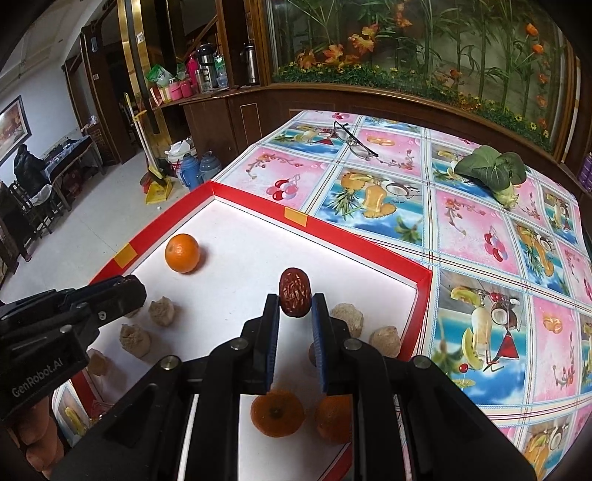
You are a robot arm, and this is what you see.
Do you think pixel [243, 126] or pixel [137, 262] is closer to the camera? Pixel [137, 262]
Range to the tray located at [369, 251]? 18.2 centimeters
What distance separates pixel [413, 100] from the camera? 78.2 centimeters
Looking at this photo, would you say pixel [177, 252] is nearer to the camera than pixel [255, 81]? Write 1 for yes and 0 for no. 1
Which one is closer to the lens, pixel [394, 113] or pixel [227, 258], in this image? Pixel [227, 258]
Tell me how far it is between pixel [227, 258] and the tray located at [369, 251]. 12.4 centimeters
